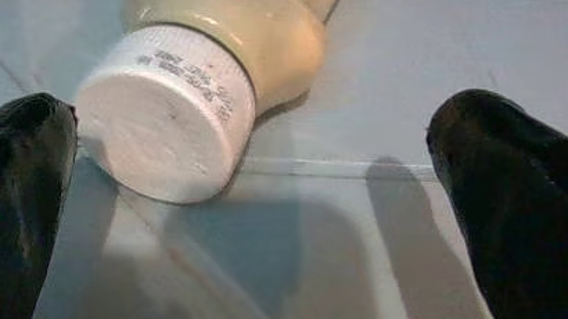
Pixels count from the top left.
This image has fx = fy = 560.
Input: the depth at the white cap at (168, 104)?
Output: 115 mm.
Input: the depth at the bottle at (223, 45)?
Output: 127 mm.
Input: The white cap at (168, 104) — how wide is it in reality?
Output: 36 mm.
